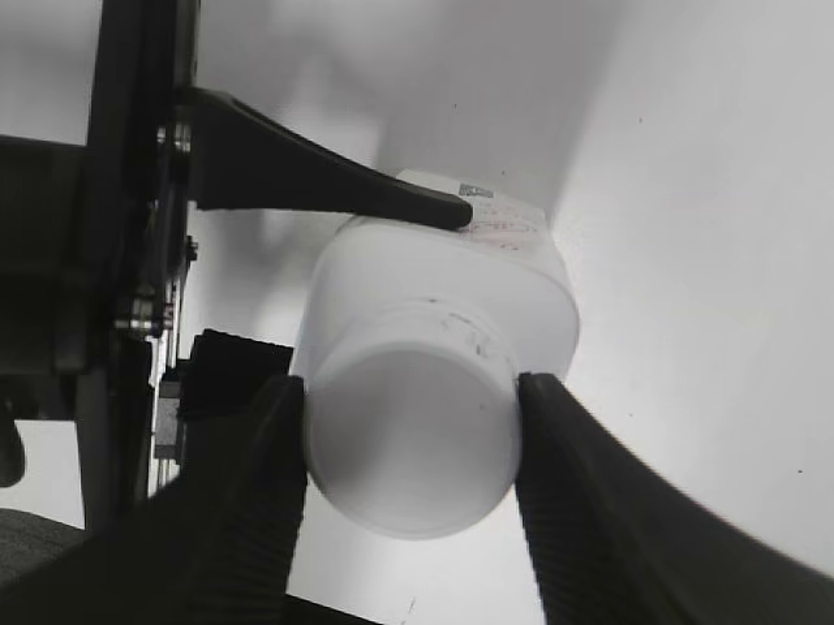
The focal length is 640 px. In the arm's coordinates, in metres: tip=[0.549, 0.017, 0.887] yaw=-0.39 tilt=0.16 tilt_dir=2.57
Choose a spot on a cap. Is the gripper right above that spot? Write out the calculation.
Cap: pixel (411, 438)
Spot straight below the gripper: (413, 422)
Gap right in the picture ≈ 0.002 m
Gap up in the picture ≈ 0.008 m (as if seen from straight overhead; perspective puts the point's pixel below the landing spot)
Picture right, in the arm's axes = (cos(yaw), sin(yaw)) = (cos(-0.39), sin(-0.39)) = (0.925, -0.380)
Picture up, in the arm's axes = (-sin(yaw), cos(yaw)) = (0.380, 0.925)
Move = gap right · picture right + gap up · picture up = 0.002 · (0.925, -0.380) + 0.008 · (0.380, 0.925) = (0.005, 0.007) m
Goal = tip + move = (0.549, 0.017) + (0.005, 0.007) = (0.554, 0.024) m
Length of the move = √(0.005² + 0.007²) = 0.009 m
Lined up (within 0.02 m)? 0.009 < 0.02, so yes
